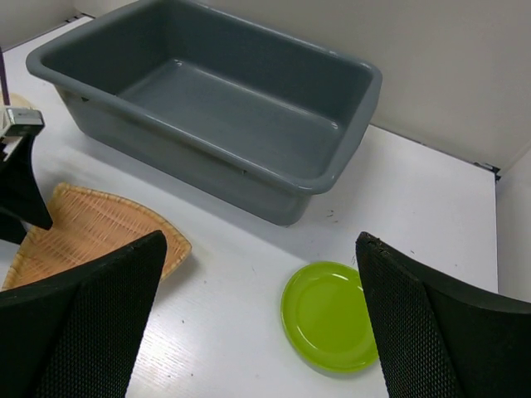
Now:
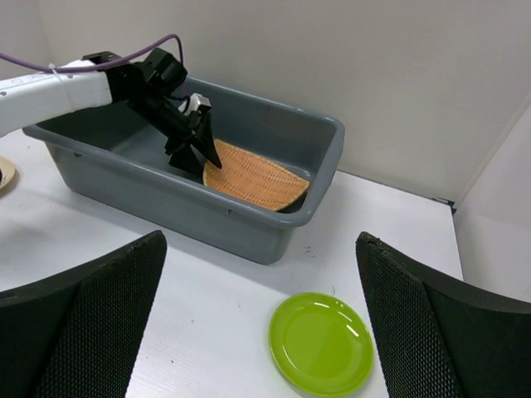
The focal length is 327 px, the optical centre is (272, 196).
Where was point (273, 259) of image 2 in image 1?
[290, 222]
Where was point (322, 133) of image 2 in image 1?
[356, 81]
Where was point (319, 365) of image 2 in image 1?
[331, 338]
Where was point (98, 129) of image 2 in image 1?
[111, 68]
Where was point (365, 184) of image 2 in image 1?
[400, 142]
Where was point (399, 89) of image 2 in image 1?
[456, 32]
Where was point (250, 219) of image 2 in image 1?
[269, 181]
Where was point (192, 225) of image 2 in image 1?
[208, 181]
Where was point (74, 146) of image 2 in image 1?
[80, 90]
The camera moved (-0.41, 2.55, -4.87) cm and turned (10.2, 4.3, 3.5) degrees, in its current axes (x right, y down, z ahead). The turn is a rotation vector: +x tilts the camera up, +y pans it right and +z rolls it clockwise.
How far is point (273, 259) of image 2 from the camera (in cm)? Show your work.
In image 1: (290, 222)
Lens distortion: small
Corrected for the turn = (290, 222) rotated by (-10.2, -4.3, -3.5) degrees = (269, 282)
Parallax in y = 282 - 259 = 23 px
Pixels from centre = 282 - 196 = 86 px
Depth = (focal length * move down - pixels from centre * move ahead) / parallax = (327 * 2.55 - 86 * (-4.87)) / 23 = (833.85 - (-418.82)) / 23 = 1252.67 / 23 = 54.5 cm
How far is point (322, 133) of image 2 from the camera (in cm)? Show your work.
In image 1: (356, 81)
Lens distortion: small
Corrected for the turn = (356, 81) rotated by (-10.2, -4.3, -3.5) degrees = (322, 141)
Parallax in y = 141 - 133 = 8 px, too small to triangulate
Depth: about 71.5 cm
